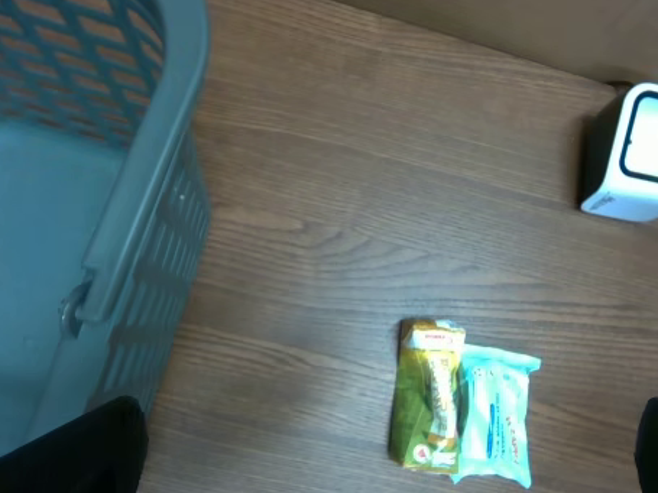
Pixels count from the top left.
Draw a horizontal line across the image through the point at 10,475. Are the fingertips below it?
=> no
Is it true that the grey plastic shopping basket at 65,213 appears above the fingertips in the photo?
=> yes
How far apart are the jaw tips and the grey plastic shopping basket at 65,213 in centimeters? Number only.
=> 44.2
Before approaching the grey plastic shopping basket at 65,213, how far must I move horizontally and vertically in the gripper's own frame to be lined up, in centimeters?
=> left 28.9; down 7.8
